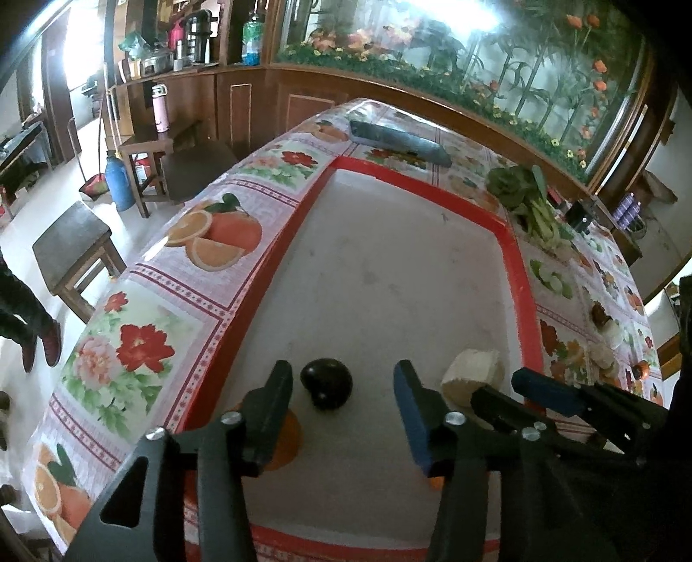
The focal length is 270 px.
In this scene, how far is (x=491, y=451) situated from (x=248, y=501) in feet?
0.378

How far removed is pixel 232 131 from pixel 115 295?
1.328 meters

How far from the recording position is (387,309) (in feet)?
0.598

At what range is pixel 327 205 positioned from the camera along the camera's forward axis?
23.2 centimetres

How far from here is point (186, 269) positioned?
16.2cm

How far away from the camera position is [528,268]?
0.256 meters

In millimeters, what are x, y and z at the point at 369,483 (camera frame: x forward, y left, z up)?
(117, -15, -99)

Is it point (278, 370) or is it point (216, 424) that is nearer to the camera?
point (216, 424)

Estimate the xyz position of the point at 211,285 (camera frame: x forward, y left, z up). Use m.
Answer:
(0.162, 0.087, 0.009)

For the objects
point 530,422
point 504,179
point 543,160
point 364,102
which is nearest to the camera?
point 530,422

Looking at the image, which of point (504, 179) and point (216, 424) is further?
point (504, 179)

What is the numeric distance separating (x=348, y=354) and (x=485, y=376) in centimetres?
8.3

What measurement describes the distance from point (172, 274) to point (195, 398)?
0.317ft

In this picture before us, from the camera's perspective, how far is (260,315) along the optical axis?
0.515 feet

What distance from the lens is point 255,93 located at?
943mm

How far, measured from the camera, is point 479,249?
0.810 ft

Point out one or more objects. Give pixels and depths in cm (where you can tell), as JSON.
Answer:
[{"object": "dark flat case", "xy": [398, 138], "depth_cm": 35.3}, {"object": "orange fruit", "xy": [286, 437]}, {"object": "pale cut chunk", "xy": [474, 376], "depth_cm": 13.2}, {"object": "flowered tablecloth", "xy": [143, 346], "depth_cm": 12.8}, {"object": "red-rimmed tray", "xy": [517, 260], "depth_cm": 21.4}]

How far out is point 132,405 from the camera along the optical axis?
10.8cm
